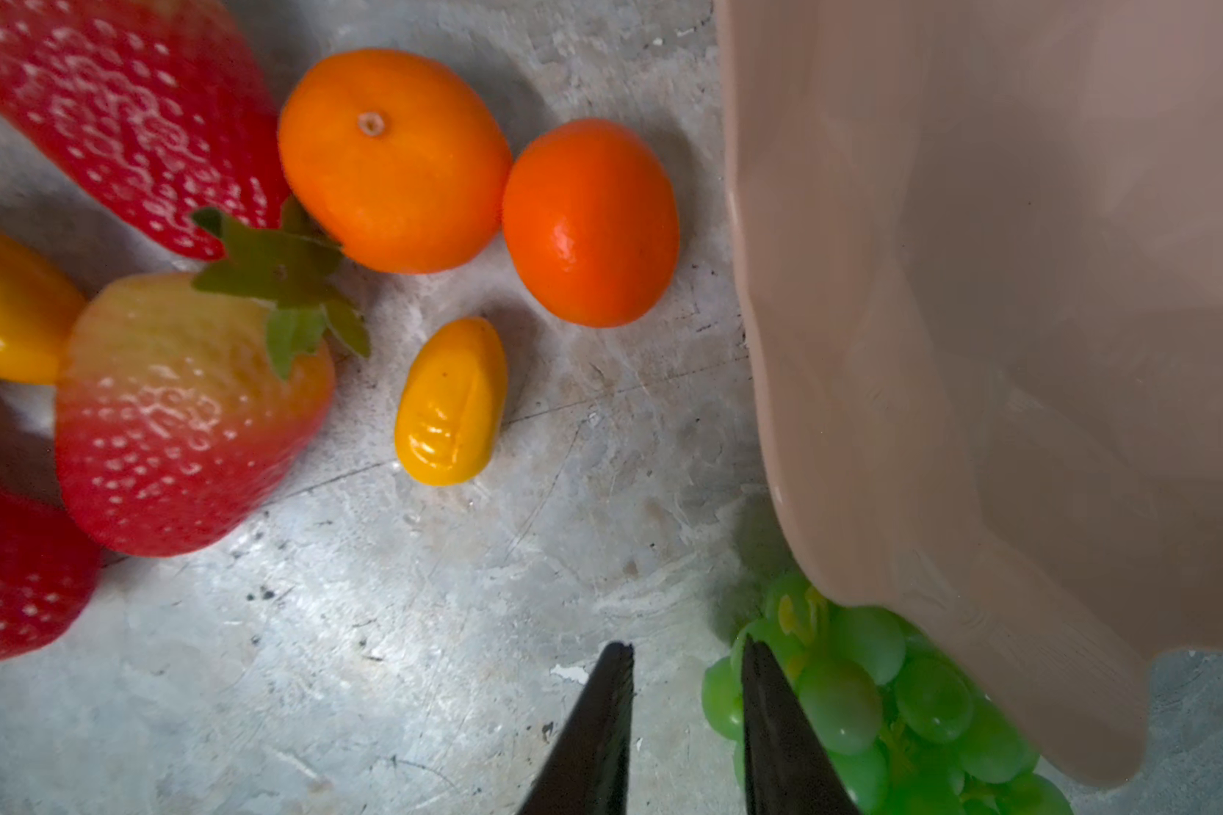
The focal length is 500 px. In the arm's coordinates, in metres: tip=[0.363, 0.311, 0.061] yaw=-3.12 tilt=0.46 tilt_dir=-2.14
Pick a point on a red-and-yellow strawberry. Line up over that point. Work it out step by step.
Red-and-yellow strawberry: at (103, 49)
Spot straight below the gripper: (629, 554)
Error right in the image ≈ -0.092 m
Error up in the image ≈ 0.103 m
Image right, in the arm's axes = (cos(yaw), sin(yaw)) = (cos(-3.12), sin(-3.12)) = (-1.000, -0.022)
Image up, in the arm's axes = (-sin(yaw), cos(yaw)) = (0.022, -1.000)
Move = error right × image right + error up × image up = -0.092 × (-1.000, -0.022) + 0.103 × (0.022, -1.000) = (0.094, -0.101) m
Target = tip + move = (0.363, 0.311) + (0.094, -0.101) = (0.457, 0.210) m
Length of the move = √(0.094² + (-0.101)²) = 0.138 m
Already lined up (within 0.02 m)? 0.138 ≥ 0.02, so no
